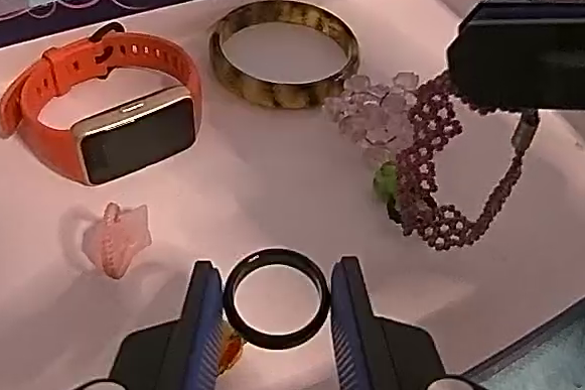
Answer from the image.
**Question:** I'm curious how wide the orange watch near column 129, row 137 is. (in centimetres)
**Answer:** 6.9 centimeters

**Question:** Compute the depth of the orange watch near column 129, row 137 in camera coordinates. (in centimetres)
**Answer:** 19.9 centimeters

